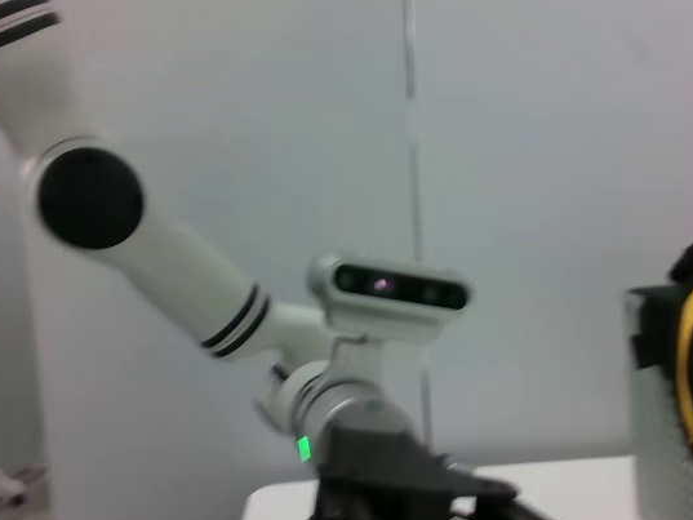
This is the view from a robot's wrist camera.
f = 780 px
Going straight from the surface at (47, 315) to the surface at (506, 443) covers 0.484 m.
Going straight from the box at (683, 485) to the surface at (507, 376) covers 0.280 m.
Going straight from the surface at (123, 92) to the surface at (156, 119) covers 0.037 m.
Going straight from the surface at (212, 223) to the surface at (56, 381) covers 0.219 m.
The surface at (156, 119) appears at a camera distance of 0.746 m.
